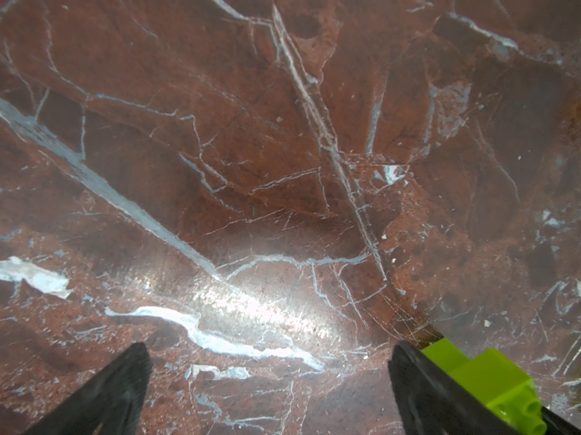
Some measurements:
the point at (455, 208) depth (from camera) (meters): 0.15
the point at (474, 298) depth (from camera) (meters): 0.17
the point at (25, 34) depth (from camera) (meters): 0.09
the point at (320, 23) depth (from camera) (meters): 0.11
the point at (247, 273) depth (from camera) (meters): 0.13
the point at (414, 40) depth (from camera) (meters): 0.12
